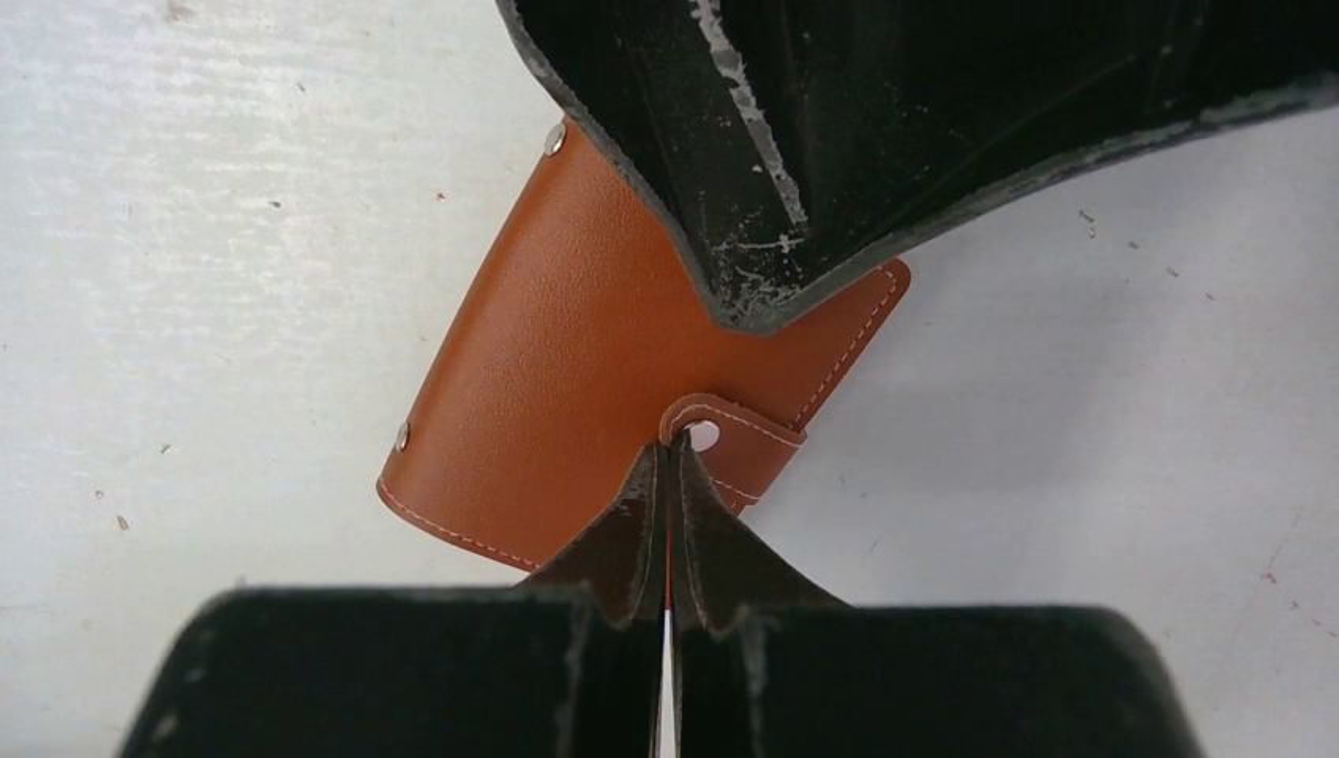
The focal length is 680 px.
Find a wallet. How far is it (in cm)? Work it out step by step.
Position in the image: (588, 363)
Edges: (464, 300), (790, 458)
Span in pixels = √((790 − 464)² + (458 − 300)²) = 362 px
Real span ≈ 7.9 cm
Distance from the camera = focal length × real span / span in pixels = 680 × 7.9 / 362 = 14.8 cm
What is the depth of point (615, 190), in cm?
13.1
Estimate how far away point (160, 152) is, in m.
0.132
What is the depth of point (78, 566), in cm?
16.7
